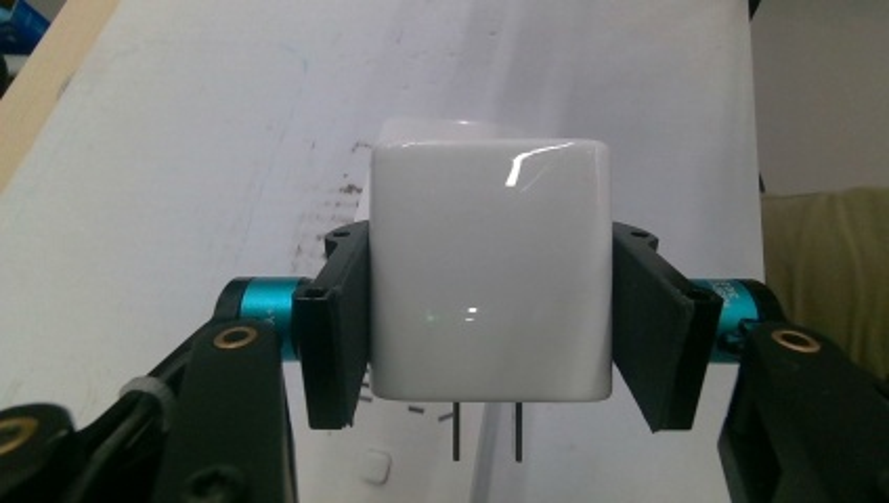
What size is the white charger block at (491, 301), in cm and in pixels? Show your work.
Physical size ≈ 5.2 cm
Opposite edges: (491, 141), (491, 401)
Size in pixels = 401 - 141 = 260 px
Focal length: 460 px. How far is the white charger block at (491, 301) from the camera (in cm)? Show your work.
Distance = focal length * physical size / size in pixels = 460 * 5.2 / 260 = 9.2 cm
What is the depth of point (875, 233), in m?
0.324
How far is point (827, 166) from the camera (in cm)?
90.5
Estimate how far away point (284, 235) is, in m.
0.288
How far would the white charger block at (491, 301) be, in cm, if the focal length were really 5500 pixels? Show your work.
Distance = focal length * physical size / size in pixels = 5500 * 5.2 / 260 = 110.0 cm
